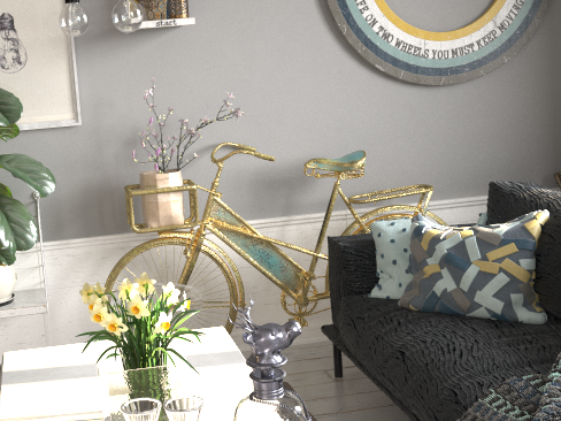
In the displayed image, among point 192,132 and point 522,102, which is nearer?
point 192,132

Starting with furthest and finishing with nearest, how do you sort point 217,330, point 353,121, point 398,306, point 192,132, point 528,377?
point 353,121 → point 192,132 → point 398,306 → point 217,330 → point 528,377

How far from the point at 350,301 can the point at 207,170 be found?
38.1 inches

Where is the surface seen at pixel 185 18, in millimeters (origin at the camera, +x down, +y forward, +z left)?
(-783, 4115, 387)

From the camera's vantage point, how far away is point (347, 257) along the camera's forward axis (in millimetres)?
4050

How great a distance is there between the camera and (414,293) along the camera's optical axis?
12.3 ft

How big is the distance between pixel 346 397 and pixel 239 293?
0.71 m

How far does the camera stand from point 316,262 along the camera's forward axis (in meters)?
4.49

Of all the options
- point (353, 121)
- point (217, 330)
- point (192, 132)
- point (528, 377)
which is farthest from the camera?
point (353, 121)

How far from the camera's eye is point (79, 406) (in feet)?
8.72

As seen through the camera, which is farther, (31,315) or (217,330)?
(31,315)

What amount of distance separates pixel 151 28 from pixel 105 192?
2.44ft

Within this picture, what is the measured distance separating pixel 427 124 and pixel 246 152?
1.02 m

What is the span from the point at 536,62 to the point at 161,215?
6.25 ft

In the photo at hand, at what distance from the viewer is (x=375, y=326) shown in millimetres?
3706

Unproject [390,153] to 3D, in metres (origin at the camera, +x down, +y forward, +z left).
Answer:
(-0.26, 4.70, -0.50)

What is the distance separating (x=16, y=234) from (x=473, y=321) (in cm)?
180

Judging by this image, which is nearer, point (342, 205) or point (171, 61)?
point (171, 61)

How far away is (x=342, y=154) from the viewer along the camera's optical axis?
465cm

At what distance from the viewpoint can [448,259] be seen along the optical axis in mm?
3614

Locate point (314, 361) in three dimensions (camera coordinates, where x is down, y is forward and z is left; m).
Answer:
(0.65, 4.47, -0.14)

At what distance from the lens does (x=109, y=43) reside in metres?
4.32

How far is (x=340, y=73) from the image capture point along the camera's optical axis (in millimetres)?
4588
